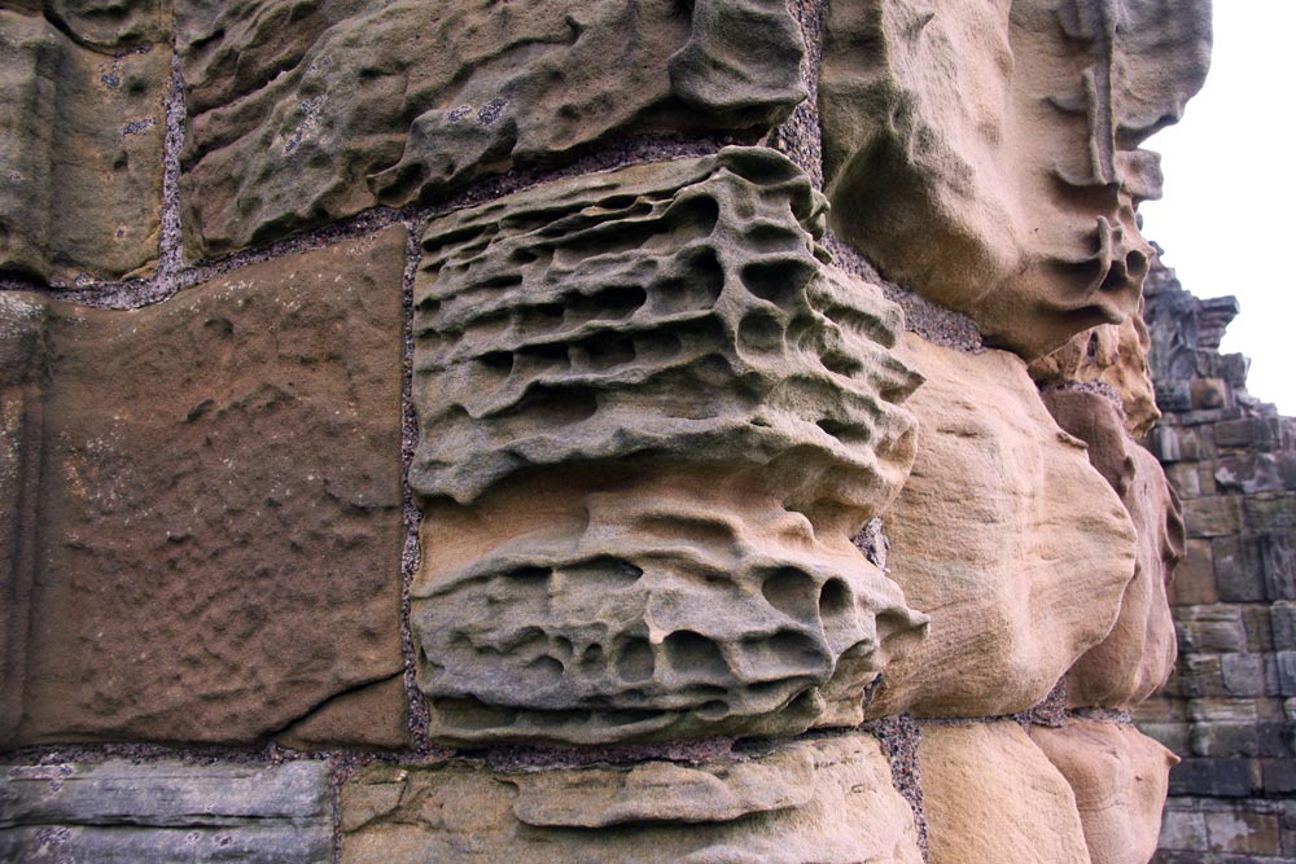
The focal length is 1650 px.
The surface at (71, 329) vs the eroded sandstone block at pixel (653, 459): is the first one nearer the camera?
No.
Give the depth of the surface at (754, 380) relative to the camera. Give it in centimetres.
91.3 cm.
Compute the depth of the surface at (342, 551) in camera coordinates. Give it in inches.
41.4 in.
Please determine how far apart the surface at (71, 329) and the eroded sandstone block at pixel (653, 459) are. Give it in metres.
0.511 m.
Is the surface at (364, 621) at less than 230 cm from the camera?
Yes.
